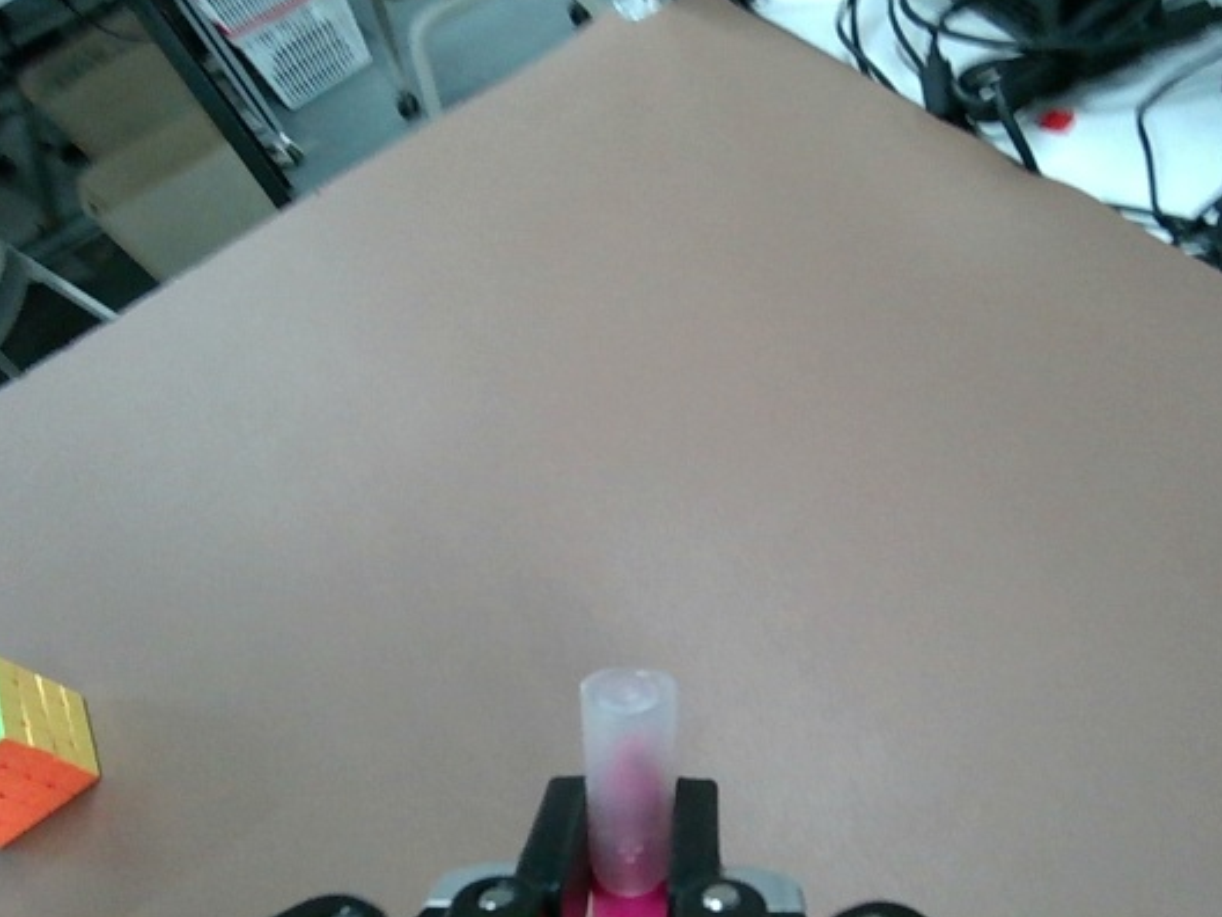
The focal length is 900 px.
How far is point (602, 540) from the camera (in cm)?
46.2
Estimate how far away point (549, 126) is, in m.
0.68
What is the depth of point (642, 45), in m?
0.71
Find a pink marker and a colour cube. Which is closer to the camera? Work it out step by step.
Pink marker: pixel (628, 781), depth: about 14.4 cm
Colour cube: pixel (15, 746), depth: about 42.1 cm
Depths: 14.4 < 42.1
Closer: pink marker
